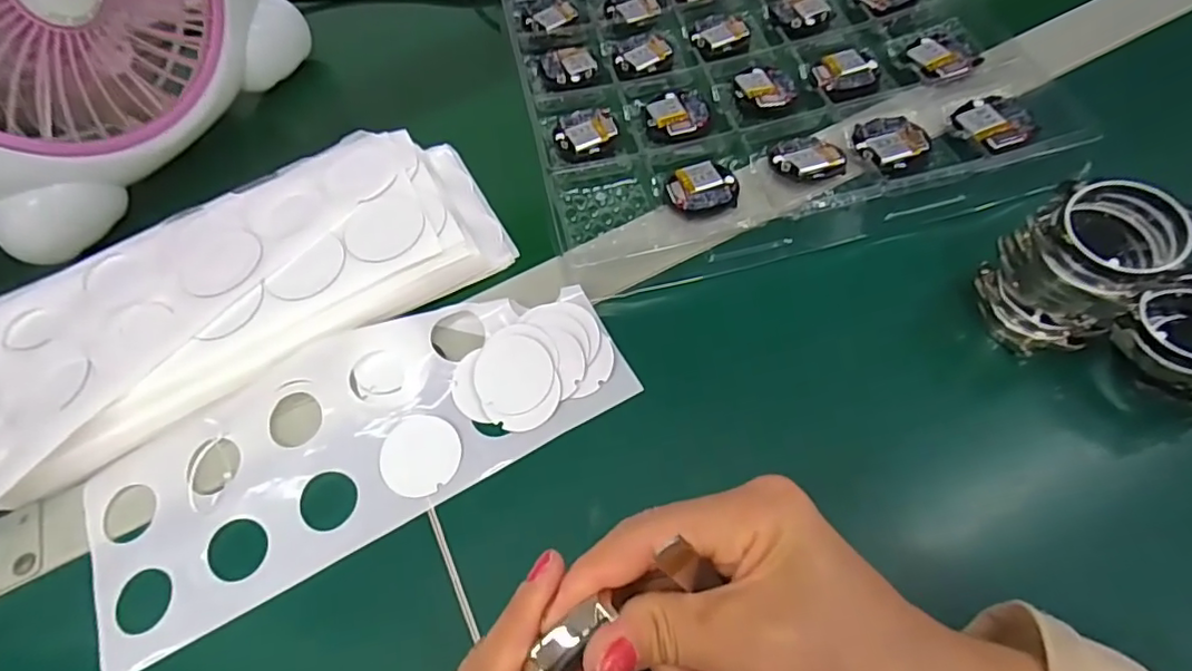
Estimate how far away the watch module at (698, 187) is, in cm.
37.3
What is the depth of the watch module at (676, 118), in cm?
41.1
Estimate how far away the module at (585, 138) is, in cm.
40.7
